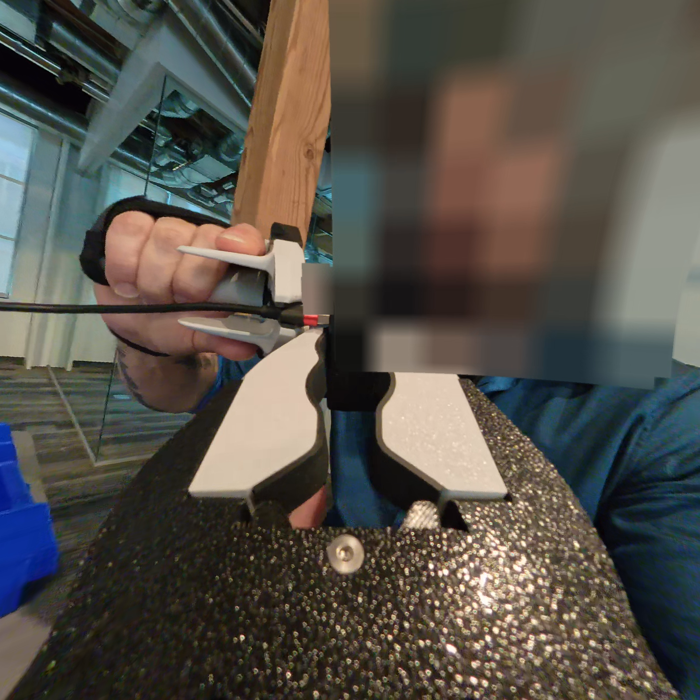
The distance between the lens and the point at <376, 484> is 3.0 inches.
The depth of the point at <632, 515> is 10.0 inches.
Between the point at <431, 486> and the point at <669, 603>, the one lying at greater depth is the point at <669, 603>.
From the point at <171, 133> to the point at <669, 603> it is 167.3 inches.
From the camera's viewpoint, the farther of the point at <171, 133> and the point at <277, 579> is the point at <171, 133>.
Going straight from the point at <431, 486> to the point at <632, 515> covers 12.5 inches.
